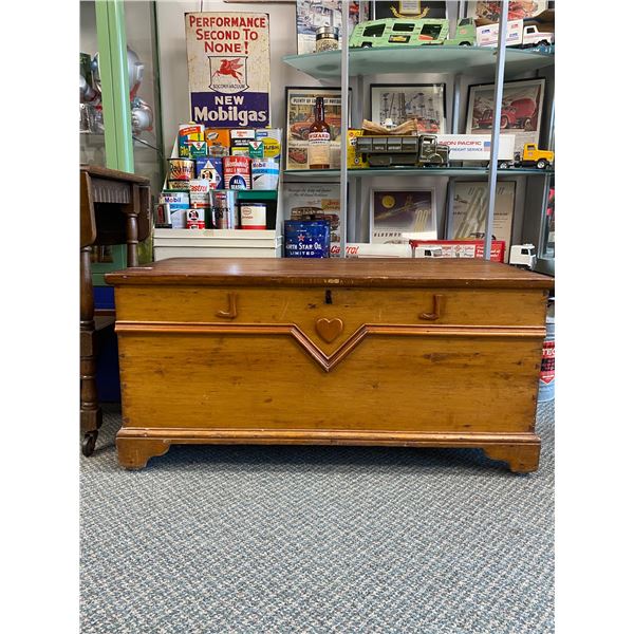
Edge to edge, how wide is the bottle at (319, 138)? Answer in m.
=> ~0.084 m
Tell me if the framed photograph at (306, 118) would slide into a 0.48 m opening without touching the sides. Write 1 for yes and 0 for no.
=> 1
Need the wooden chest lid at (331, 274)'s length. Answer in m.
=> ~1.287 m
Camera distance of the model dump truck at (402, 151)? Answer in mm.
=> ~2824 mm
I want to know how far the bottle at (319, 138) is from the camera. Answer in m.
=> ~2.965 m
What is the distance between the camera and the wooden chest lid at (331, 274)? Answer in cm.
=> ~216.1 cm
